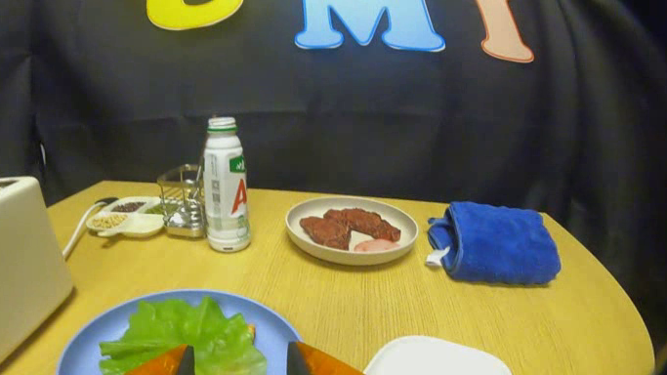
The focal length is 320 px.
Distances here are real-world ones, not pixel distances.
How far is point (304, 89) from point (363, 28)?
245 mm

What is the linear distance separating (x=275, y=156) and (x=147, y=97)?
0.39m

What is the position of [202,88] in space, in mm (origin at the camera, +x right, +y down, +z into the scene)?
(-310, -297, 727)

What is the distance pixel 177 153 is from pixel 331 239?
540mm

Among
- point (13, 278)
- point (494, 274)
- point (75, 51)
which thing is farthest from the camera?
point (75, 51)

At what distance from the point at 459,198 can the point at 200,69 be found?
0.77 meters

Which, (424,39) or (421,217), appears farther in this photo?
(424,39)

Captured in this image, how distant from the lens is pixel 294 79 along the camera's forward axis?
29.07 inches

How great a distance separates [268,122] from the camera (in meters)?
0.76

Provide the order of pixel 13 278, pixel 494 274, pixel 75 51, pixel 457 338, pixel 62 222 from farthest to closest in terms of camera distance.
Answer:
pixel 75 51 → pixel 62 222 → pixel 494 274 → pixel 457 338 → pixel 13 278

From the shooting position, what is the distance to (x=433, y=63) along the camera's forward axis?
73.5 centimetres

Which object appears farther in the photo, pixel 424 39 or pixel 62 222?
pixel 424 39

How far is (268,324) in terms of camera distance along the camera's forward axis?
262 mm

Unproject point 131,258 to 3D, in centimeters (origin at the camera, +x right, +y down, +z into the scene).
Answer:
(-28.8, 11.5, 38.3)

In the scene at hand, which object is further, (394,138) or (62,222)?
(394,138)

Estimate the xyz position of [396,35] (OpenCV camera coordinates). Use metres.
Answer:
(0.189, -0.432, 0.713)

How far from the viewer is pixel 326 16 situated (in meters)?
0.70

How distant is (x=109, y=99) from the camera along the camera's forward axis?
2.314 ft

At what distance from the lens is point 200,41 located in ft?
2.29

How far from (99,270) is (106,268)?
1.2 cm

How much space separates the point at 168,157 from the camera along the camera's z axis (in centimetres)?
76.4

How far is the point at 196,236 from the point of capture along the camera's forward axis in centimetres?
46.7

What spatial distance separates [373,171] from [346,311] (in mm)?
517
